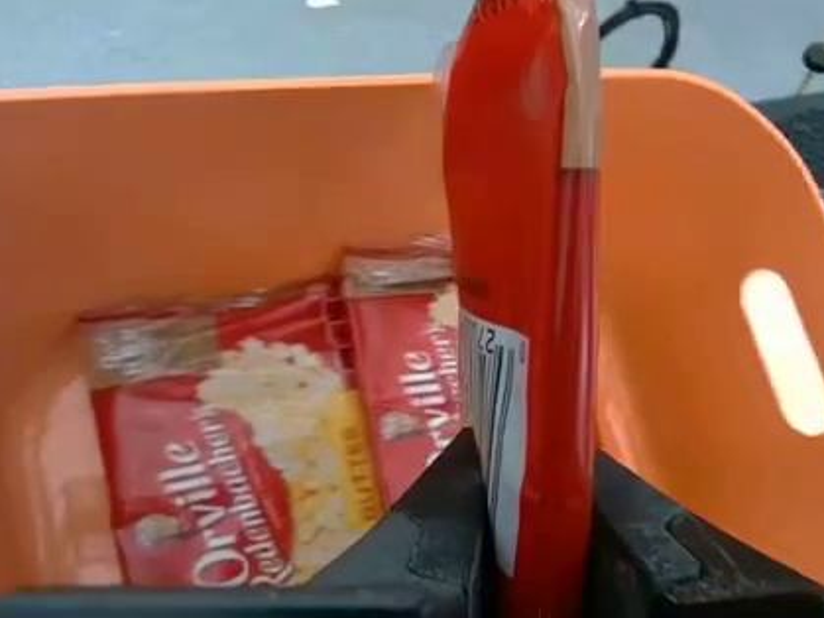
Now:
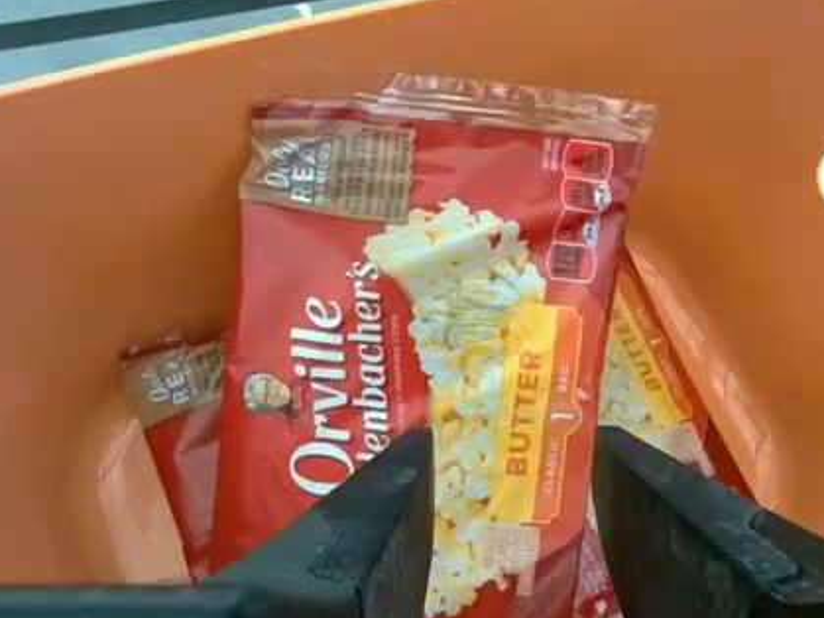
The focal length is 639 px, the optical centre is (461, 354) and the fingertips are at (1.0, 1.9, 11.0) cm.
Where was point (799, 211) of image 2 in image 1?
[720, 314]
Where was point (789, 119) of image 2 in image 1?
[729, 235]
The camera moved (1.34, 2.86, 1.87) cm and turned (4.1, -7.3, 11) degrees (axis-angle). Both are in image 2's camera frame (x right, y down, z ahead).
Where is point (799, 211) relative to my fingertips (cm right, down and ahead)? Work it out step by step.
Same point in image 1: (720, 314)
Lens distortion: small
With the camera's turn undone = (720, 314) rotated by (-4.1, 7.3, -11) degrees = (809, 299)
Parallax in y = 299 - 211 = 88 px
Pixels from centre = 299 - 354 = -55 px
Depth = (focal length * move down - pixels from centre * move ahead) / parallax = (639 * 2.86 - (-55) * 1.87) / 88 = (1827.54 - (-102.85)) / 88 = 1930.39 / 88 = 21.9 cm
Right of the camera = (x - centre x) * depth / focal length = (799 - 461) * 21.9 / 639 = 11.6 cm
Down from the camera = (y - centre y) * depth / focal length = (211 - 354) * 21.9 / 639 = -4.9 cm
Offset = (right, down, depth) - fingertips = (11.6, -4.9, 21.9) - (1.0, 1.9, 11.0) = (10.6, -6.8, 10.9) cm
Would the fingertips close on that exact spot? no
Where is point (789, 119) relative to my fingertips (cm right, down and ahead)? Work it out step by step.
Same point in image 1: (729, 235)
Lens distortion: small
With the camera's turn undone = (729, 235) rotated by (-4.1, 7.3, -11) degrees = (800, 217)
Parallax in y = 217 - 119 = 98 px
Pixels from centre = 217 - 354 = -137 px
Depth = (focal length * move down - pixels from centre * move ahead) / parallax = (639 * 2.86 - (-137) * 1.87) / 98 = (1827.54 - (-256.19)) / 98 = 2083.73 / 98 = 21.3 cm
Right of the camera: about 11.1 cm
Down from the camera: about -7.9 cm
Offset = (right, down, depth) - fingertips = (11.1, -7.9, 21.3) - (1.0, 1.9, 11.0) = (10.1, -9.8, 10.3) cm
Would the fingertips close on that exact spot? no
